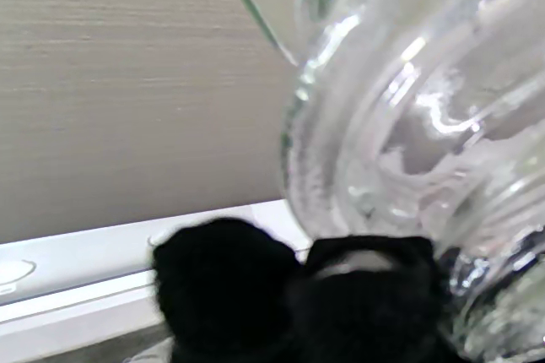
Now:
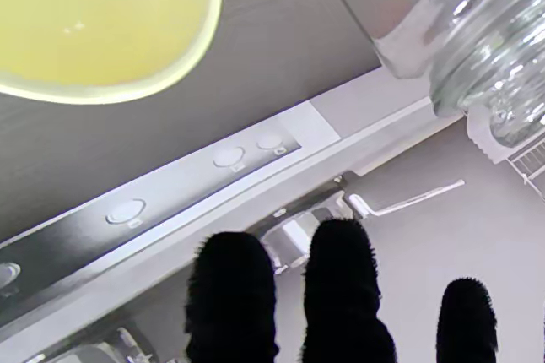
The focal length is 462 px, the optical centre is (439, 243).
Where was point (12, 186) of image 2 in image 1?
out of view
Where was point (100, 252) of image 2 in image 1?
out of view
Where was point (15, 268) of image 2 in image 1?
out of view
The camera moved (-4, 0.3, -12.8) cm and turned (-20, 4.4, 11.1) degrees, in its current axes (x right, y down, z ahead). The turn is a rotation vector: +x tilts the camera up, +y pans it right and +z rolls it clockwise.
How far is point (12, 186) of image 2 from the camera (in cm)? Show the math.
Match in image 1: out of view, so can't triangulate
Depth ≈ 32.2 cm
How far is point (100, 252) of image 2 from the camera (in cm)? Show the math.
Match in image 1: out of view, so can't triangulate
Depth ≈ 40.1 cm
